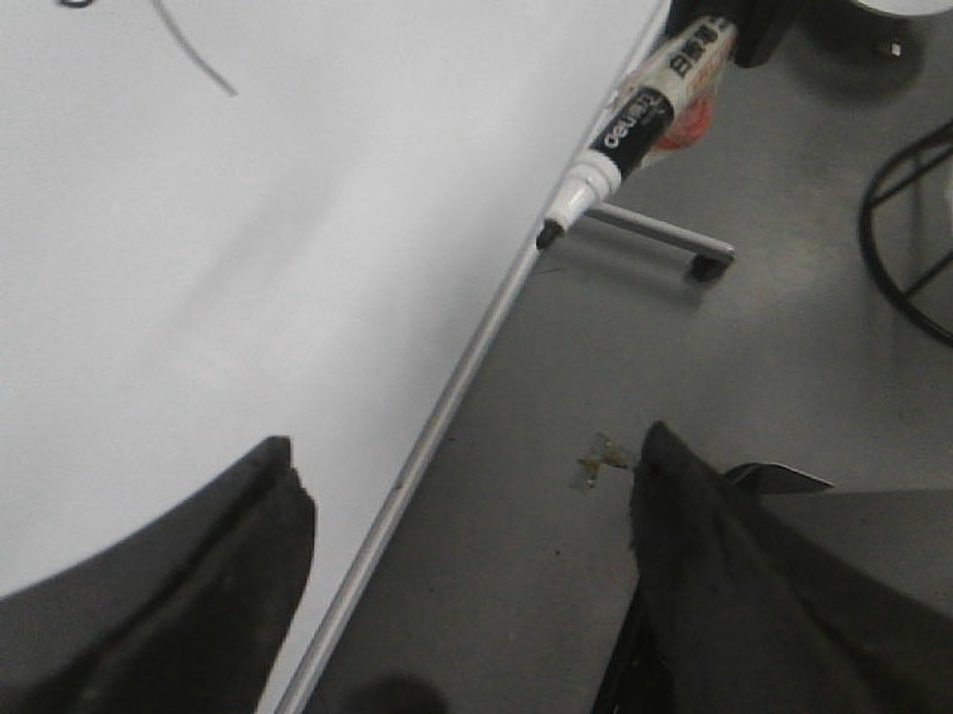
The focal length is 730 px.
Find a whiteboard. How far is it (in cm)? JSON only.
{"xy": [292, 256], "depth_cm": 38.6}
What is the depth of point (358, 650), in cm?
105.7
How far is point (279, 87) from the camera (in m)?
0.372
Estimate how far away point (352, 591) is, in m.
0.430
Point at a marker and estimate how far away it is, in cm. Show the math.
Pixel: (679, 70)
Endpoints: (614, 117), (650, 148)
Span in the image = √((650 − 614)² + (148 − 117)²) = 48 px
Actual span ≈ 1.4 cm
Distance = focal length × actual span / span in the image = 730 × 1.4 / 48 = 21.3 cm
